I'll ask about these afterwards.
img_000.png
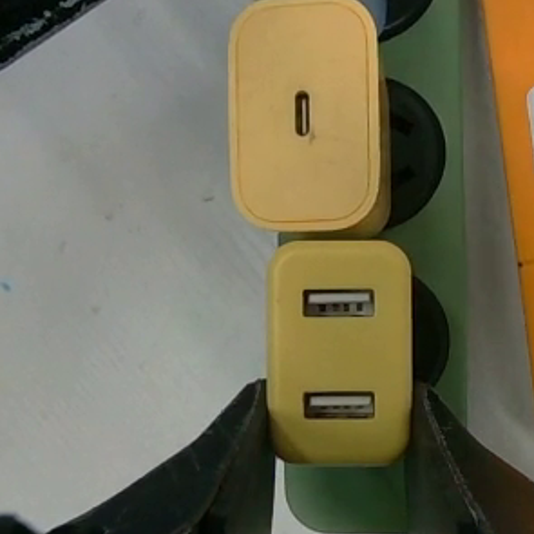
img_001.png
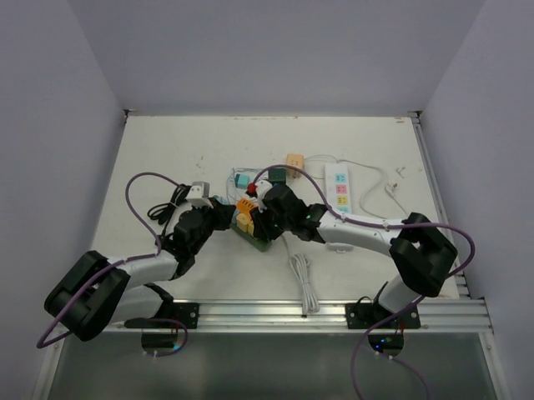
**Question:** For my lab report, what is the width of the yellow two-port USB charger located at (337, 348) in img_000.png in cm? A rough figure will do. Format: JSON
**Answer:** {"result_cm": 3}

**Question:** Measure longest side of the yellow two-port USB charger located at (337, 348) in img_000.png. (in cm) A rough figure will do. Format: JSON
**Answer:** {"result_cm": 4}

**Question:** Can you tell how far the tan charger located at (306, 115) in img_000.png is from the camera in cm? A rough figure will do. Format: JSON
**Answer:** {"result_cm": 13}

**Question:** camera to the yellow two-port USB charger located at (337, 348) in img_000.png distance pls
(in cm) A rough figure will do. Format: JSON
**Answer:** {"result_cm": 13}

